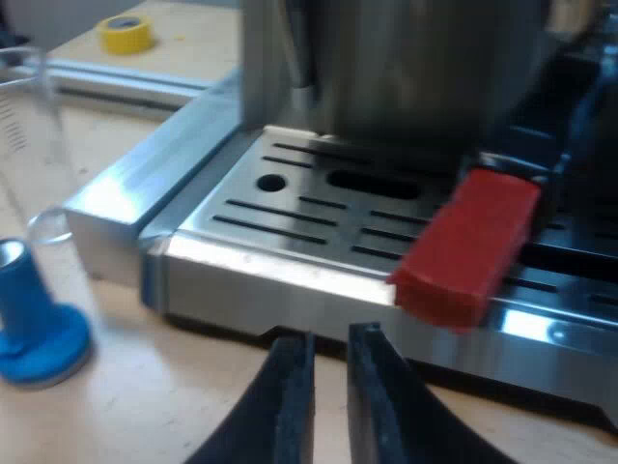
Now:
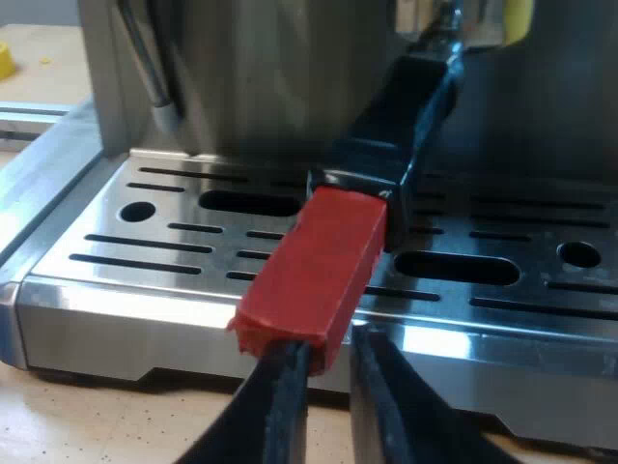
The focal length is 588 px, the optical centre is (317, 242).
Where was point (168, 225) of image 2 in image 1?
[298, 198]
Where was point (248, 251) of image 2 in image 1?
[371, 229]
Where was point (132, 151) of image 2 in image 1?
[267, 127]
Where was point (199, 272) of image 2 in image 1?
[326, 243]
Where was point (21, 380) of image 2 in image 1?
[156, 324]
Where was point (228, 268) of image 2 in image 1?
[352, 242]
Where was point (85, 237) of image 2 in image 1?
[226, 201]
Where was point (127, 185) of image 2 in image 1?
[262, 157]
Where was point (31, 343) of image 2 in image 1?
[173, 290]
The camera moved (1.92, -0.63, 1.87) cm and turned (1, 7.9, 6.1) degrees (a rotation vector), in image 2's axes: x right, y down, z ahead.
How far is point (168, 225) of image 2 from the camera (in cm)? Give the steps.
In image 1: (298, 198)
Lens distortion: small
Without the rotation = (298, 198) rotated by (-1, -7.9, -6.1) degrees = (212, 214)
Shift in x = 212 - 168 = 44 px
Pixels from centre = 212 - 317 = -105 px
Depth = (focal length * move right - pixels from centre * move ahead) / shift = (588 * 1.92 - (-105) * 1.87) / 44 = (1128.96 - (-196.35)) / 44 = 1325.31 / 44 = 30.1 cm
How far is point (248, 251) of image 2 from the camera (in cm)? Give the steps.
In image 1: (371, 229)
Lens distortion: small
Without the rotation = (371, 229) rotated by (-1, -7.9, -6.1) degrees = (289, 238)
Shift in x = 289 - 248 = 41 px
Pixels from centre = 289 - 317 = -28 px
Depth = (focal length * move right - pixels from centre * move ahead) / shift = (588 * 1.92 - (-28) * 1.87) / 41 = (1128.96 - (-52.36)) / 41 = 1181.32 / 41 = 28.8 cm
